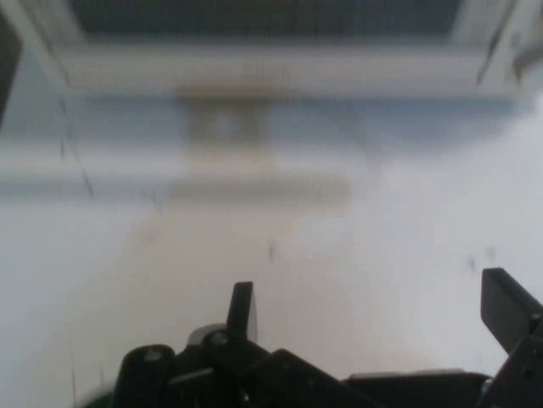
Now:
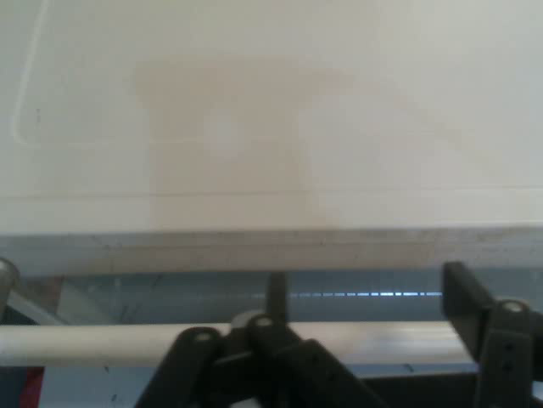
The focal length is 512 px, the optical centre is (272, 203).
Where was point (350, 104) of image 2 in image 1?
out of view
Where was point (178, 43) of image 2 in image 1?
out of view
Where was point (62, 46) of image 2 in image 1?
out of view
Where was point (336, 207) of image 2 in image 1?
out of view
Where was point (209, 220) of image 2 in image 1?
out of view
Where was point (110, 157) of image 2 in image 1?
out of view
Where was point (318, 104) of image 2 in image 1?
out of view
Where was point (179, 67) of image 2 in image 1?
out of view
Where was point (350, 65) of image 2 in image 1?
out of view
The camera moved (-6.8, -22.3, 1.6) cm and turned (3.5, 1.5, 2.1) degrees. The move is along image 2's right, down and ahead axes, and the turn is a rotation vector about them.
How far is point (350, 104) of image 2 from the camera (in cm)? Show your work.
Match in image 1: out of view, so can't triangulate
Estimated depth: about 28.3 cm
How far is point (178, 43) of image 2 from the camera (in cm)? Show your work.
Match in image 1: out of view, so can't triangulate
Estimated depth: about 30.8 cm
